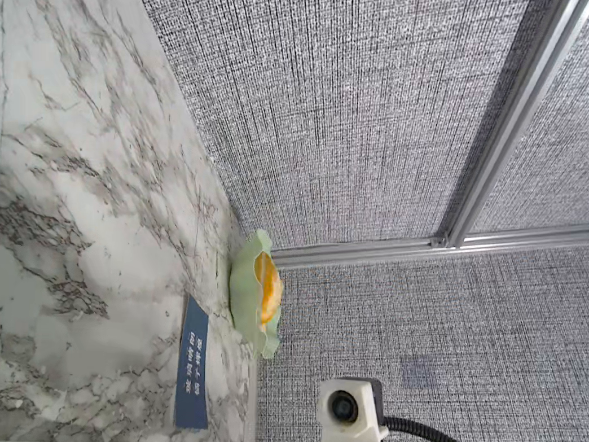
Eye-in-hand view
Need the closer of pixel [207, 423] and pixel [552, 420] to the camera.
pixel [207, 423]
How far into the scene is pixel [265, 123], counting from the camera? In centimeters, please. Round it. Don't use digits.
sixty centimetres
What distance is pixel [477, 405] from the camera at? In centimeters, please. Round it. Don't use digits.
seventy-six centimetres
